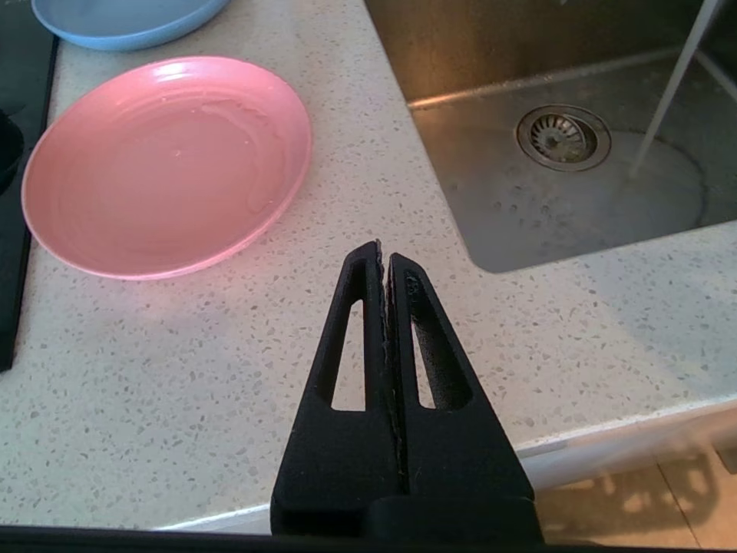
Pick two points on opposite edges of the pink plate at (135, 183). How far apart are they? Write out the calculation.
Real size ≈ 19.8 cm
Edges: (32, 233), (303, 105)
Size in the image = sqrt((303 - 32)^2 + (233 - 105)^2) = 300 px
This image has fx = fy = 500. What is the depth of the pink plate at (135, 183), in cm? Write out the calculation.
Depth = focal length * real size / size in the image = 500 * 19.8 / 300 = 33.0 cm
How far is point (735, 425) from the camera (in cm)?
30.1
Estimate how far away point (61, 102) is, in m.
0.411
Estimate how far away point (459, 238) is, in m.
0.320
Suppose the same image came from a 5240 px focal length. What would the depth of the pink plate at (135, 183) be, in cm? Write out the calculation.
Depth = focal length * real size / size in the image = 5240 * 19.8 / 300 = 345.8 cm
